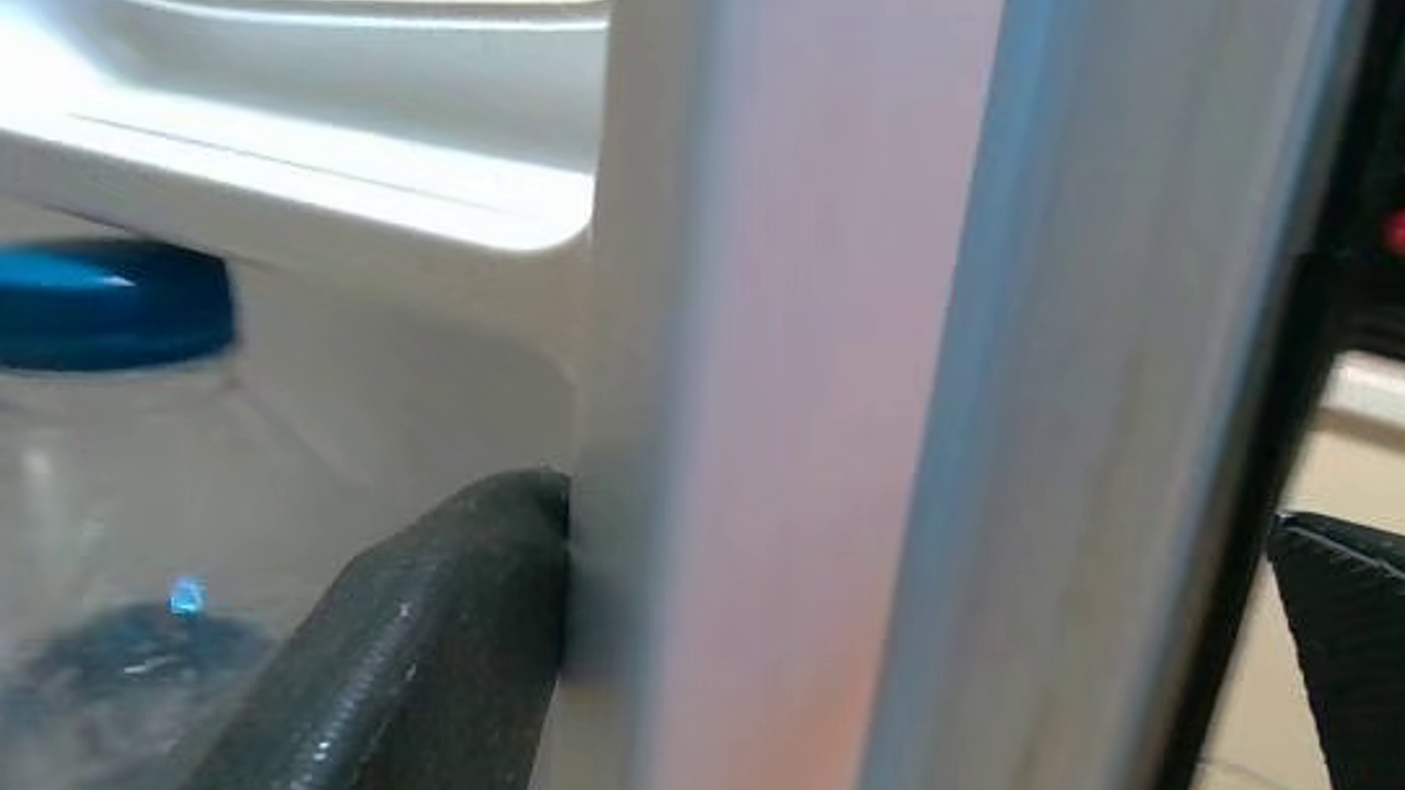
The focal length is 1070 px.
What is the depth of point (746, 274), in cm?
8.7
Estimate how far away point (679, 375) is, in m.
0.085
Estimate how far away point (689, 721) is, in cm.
9.8
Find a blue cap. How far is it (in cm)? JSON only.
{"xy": [84, 302], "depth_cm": 13.2}
